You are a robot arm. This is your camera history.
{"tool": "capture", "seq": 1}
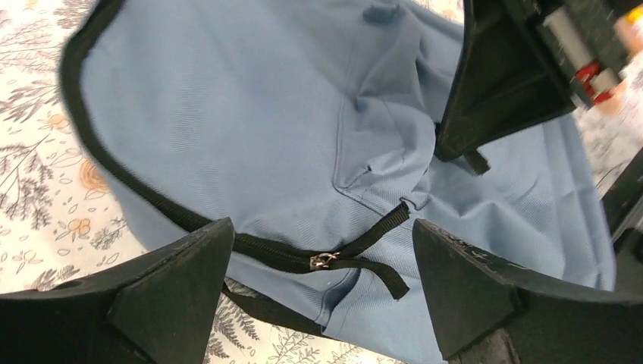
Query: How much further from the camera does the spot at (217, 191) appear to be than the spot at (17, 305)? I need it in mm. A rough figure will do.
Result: 157 millimetres
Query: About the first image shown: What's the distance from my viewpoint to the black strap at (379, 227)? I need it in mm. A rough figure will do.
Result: 198 millimetres
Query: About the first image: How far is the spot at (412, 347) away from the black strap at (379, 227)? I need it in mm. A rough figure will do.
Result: 84 millimetres
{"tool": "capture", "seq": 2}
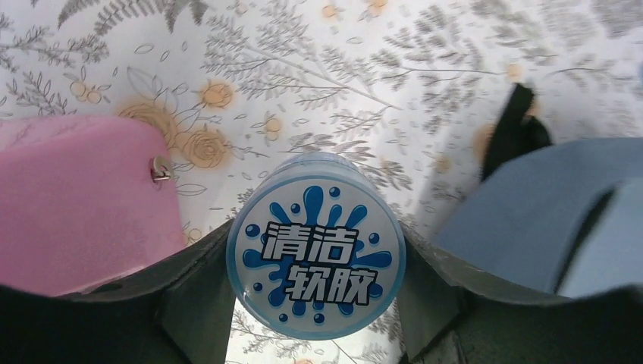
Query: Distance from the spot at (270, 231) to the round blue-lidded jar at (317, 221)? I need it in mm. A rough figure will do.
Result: 16 millimetres
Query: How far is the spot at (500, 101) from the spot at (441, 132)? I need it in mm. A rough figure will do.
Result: 66 millimetres
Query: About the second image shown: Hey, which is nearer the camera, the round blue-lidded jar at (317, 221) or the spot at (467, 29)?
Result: The round blue-lidded jar at (317, 221)
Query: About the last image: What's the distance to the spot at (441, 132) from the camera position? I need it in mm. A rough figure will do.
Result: 276 millimetres
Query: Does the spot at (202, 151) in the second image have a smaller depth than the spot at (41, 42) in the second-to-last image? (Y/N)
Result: Y
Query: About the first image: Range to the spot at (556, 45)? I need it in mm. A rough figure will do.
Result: 148 millimetres
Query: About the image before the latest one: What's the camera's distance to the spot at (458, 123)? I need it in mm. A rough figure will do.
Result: 203 millimetres
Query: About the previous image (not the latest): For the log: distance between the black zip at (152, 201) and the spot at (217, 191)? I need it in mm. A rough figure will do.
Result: 38 millimetres
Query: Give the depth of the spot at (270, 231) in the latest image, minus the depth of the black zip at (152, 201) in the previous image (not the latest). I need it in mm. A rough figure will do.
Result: -83 millimetres
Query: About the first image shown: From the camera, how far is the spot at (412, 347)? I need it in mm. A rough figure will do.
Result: 210 millimetres
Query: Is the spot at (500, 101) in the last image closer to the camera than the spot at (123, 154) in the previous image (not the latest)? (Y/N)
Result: N
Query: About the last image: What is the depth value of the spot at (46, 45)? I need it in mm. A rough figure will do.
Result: 207 millimetres
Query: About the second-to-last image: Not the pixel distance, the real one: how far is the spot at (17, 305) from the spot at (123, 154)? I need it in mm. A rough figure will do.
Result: 174 millimetres
